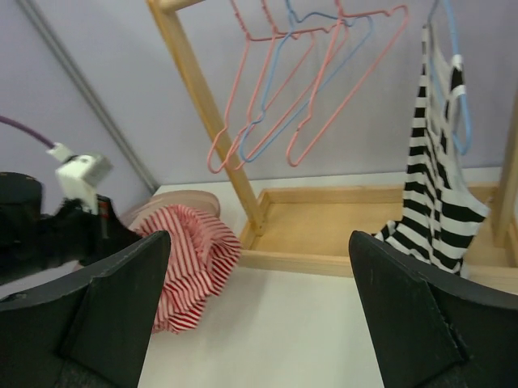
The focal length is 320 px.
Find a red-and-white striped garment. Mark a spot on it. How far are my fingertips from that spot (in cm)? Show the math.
Where the fingertips would meet: pixel (258, 238), depth ≈ 14.9 cm
Red-and-white striped garment: pixel (205, 248), depth ≈ 50.5 cm
Ahead = object depth − fingertip depth = 50.5 − 14.9 = 35.6 cm
Right of the fingertips ≈ -8.8 cm
Down from the fingertips ≈ 6.2 cm
Total distance = √(ahead² + right² + down²) = √(35.6² + (-8.8)² + 6.2²) = 37.2 cm
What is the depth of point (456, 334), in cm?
6.8
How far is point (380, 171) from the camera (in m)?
0.880
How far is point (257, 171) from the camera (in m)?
1.017
